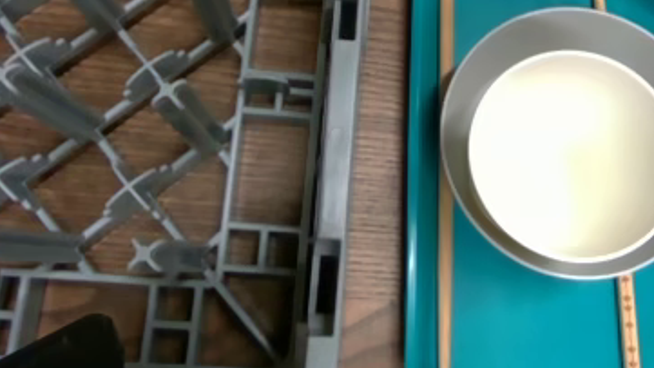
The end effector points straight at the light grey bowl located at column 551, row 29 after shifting 6 cm to the right and 0 cm up.
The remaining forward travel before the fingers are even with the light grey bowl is 19 cm.
